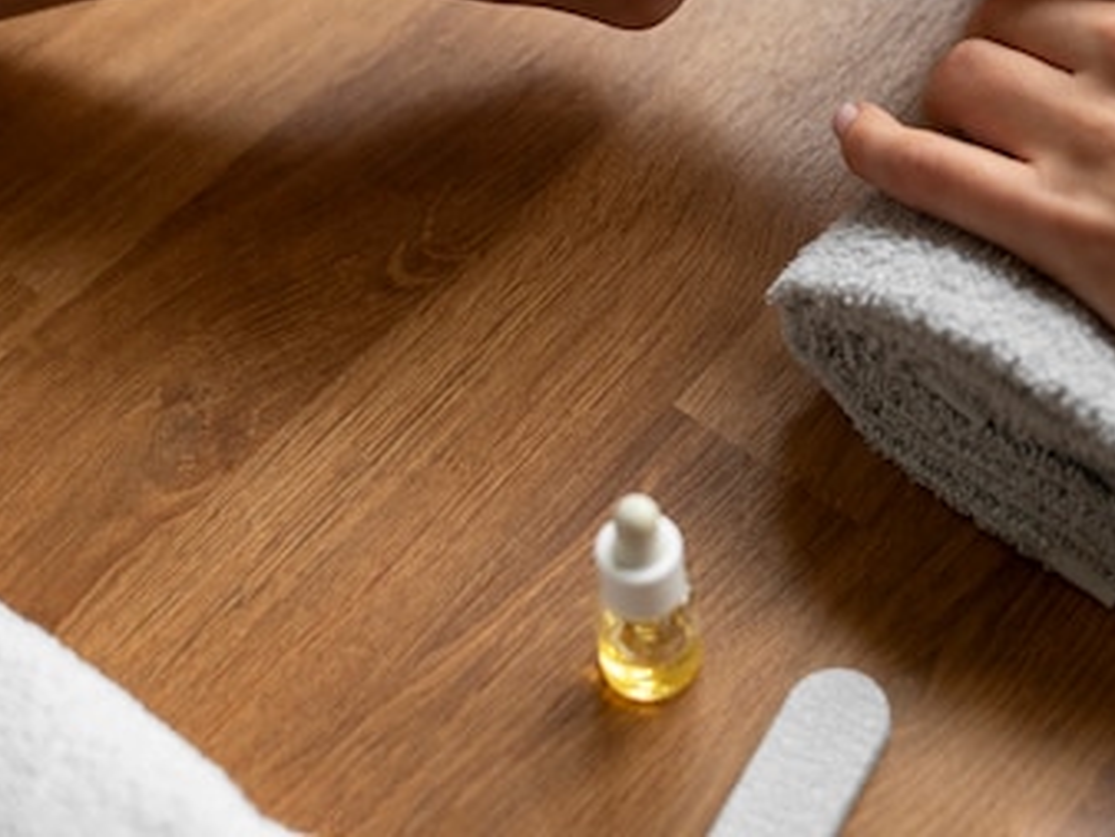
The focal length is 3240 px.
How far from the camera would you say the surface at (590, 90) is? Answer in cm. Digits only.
84

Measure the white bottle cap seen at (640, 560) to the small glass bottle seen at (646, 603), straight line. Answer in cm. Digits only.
1

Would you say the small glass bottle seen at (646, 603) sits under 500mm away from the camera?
no

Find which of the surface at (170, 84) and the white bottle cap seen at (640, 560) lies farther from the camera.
surface at (170, 84)

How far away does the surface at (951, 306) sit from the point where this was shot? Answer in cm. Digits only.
73

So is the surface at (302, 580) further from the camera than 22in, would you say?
yes

